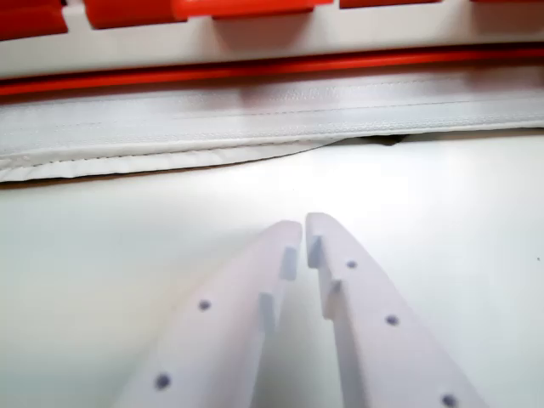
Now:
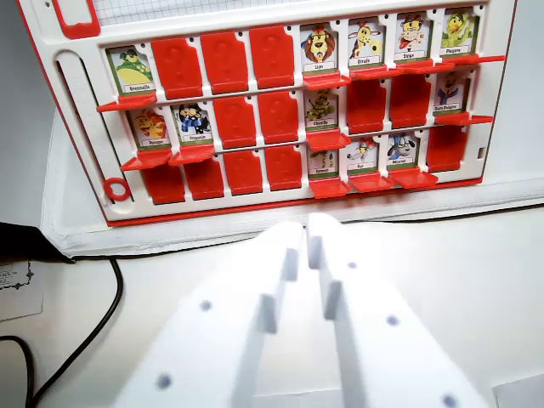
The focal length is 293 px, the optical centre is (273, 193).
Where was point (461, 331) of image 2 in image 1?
out of view
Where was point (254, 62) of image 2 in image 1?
out of view
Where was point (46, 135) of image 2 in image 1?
out of view
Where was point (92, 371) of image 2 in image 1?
out of view
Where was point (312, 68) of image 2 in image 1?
out of view
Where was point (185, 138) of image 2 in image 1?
out of view
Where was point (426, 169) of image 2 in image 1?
out of view
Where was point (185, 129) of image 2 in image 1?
out of view
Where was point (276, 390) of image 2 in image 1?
out of view
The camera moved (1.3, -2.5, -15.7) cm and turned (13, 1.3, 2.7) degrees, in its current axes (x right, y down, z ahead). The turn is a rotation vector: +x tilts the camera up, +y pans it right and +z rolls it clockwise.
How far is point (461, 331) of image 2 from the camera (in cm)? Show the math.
Same point in image 1: out of view, so can't triangulate
Depth by eye ≈ 22.7 cm
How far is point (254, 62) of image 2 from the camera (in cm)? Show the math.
Same point in image 1: out of view, so can't triangulate
Depth by eye ≈ 20.0 cm
